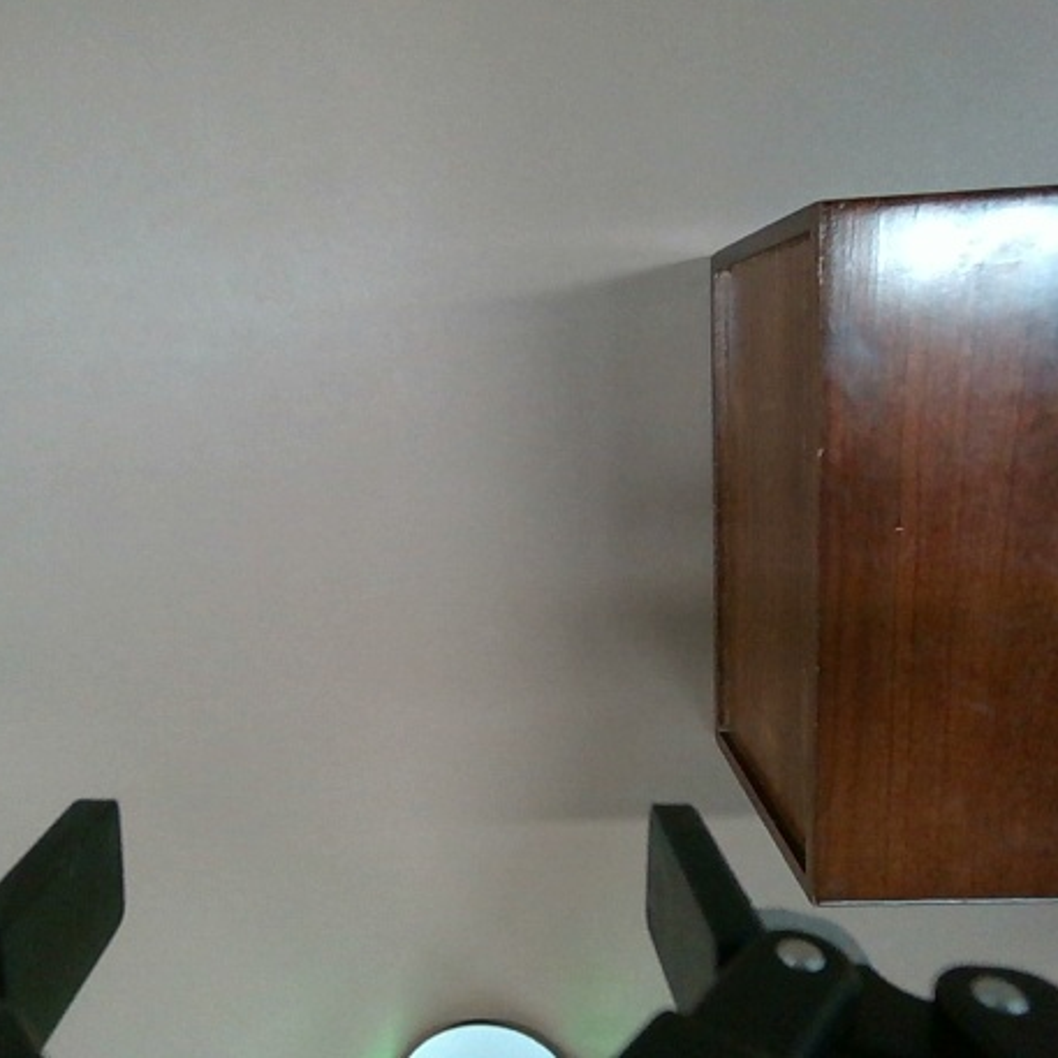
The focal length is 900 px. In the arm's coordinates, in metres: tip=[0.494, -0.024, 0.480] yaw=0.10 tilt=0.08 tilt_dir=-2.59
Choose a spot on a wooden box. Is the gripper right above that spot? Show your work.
Wooden box: pixel (945, 364)
Spot straight below the gripper: (475, 516)
Gap right in the image ≈ 0.224 m
Gap up in the image ≈ 0.095 m
Image right, in the arm's axes = (cos(yaw), sin(yaw)) = (cos(0.10), sin(0.10)) = (0.995, 0.100)
Image up, in the arm's axes = (-sin(yaw), cos(yaw)) = (-0.100, 0.995)
Move = gap right × image right + gap up × image up = 0.224 × (0.995, 0.100) + 0.095 × (-0.100, 0.995) = (0.213, 0.117) m
New position = tip + move = (0.494, -0.024) + (0.213, 0.117) = (0.707, 0.093) m
Length of the move = √(0.213² + 0.117²) = 0.243 m
Lined up (within 0.02 m)? 0.243 ≥ 0.02, so no
